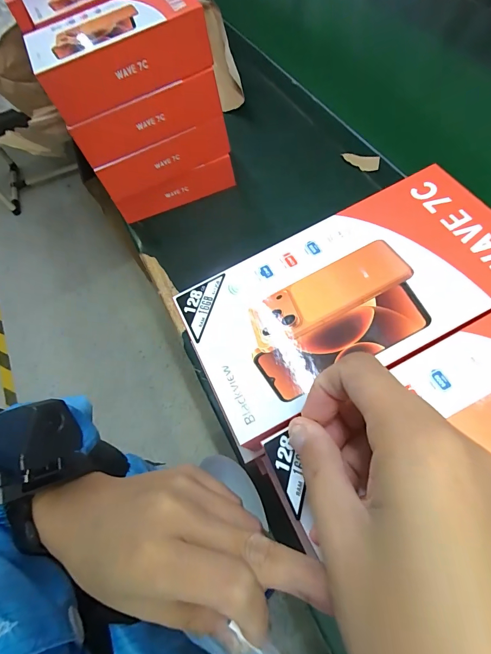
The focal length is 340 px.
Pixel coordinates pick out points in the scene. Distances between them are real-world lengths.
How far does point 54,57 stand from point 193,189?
22.5 centimetres

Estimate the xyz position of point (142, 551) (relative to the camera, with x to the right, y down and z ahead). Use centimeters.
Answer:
(-4.0, 8.7, 13.5)

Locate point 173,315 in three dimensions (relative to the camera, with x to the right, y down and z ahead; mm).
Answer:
(-98, -16, 457)

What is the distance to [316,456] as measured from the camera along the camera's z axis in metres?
0.123

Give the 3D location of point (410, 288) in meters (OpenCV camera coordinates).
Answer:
(0.085, -0.020, 0.175)

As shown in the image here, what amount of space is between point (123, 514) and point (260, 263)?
0.467ft

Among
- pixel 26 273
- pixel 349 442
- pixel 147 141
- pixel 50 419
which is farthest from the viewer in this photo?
pixel 26 273

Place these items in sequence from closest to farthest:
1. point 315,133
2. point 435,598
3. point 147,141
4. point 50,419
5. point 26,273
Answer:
point 435,598, point 50,419, point 147,141, point 315,133, point 26,273

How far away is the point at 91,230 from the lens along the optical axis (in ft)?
5.317

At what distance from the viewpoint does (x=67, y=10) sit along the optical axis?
14.72 inches

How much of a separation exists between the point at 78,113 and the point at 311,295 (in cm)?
36.2

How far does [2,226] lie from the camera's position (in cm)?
181.8

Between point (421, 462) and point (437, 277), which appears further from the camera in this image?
point (437, 277)

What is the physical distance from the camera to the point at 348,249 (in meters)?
0.192

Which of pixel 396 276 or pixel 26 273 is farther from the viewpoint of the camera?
pixel 26 273

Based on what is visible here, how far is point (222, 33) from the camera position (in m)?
0.591

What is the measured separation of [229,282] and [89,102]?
0.322 metres

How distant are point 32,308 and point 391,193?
5.553 feet

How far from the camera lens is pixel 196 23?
1.105ft

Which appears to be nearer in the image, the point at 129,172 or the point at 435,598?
the point at 435,598

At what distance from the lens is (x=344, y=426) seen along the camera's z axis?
0.143 meters

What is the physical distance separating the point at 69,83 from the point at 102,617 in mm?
472

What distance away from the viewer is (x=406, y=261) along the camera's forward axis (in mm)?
182
